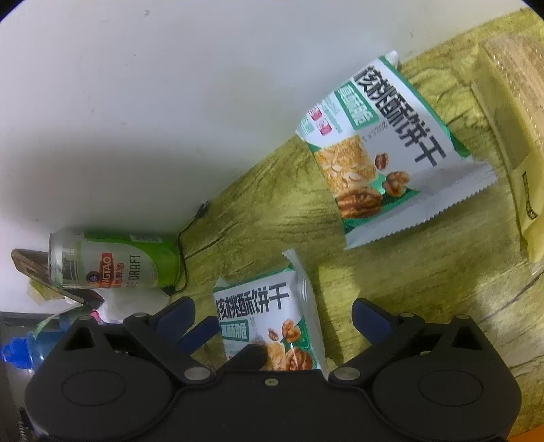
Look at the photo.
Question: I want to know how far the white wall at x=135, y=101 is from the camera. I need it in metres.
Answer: 0.12 meters

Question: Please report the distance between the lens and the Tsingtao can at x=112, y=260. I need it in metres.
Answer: 0.23 meters

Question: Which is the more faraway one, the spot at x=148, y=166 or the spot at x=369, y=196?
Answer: the spot at x=148, y=166

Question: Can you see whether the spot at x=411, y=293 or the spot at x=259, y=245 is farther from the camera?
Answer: the spot at x=259, y=245

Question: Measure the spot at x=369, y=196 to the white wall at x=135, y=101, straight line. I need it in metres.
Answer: 0.15 meters

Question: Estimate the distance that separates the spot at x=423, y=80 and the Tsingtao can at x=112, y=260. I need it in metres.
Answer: 0.32 meters

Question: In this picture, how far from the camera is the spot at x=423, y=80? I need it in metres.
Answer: 0.13 meters

